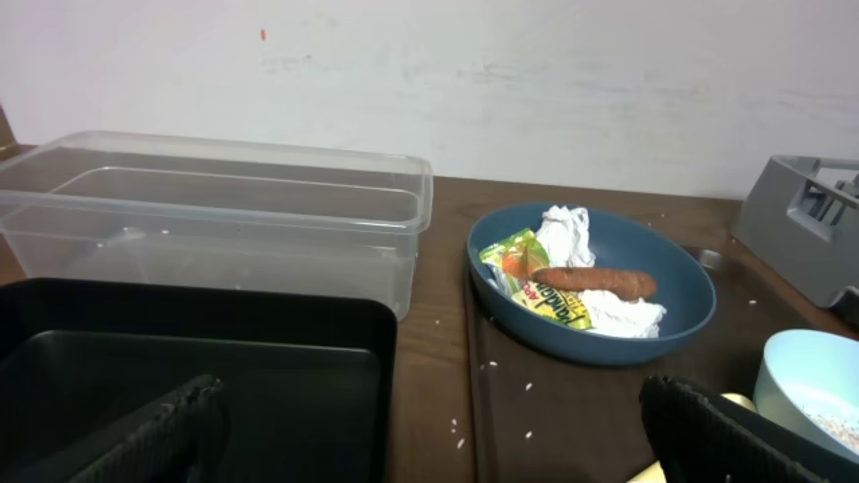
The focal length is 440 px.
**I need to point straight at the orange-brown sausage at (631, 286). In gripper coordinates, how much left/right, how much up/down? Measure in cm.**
right by 17.0 centimetres / down by 12.6 centimetres

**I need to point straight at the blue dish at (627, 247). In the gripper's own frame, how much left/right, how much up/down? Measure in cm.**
right by 18.9 centimetres / down by 11.9 centimetres

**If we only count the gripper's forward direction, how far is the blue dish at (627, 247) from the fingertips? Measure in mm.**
approx. 308 millimetres

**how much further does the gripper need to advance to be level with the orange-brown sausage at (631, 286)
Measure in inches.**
approx. 9.8 inches

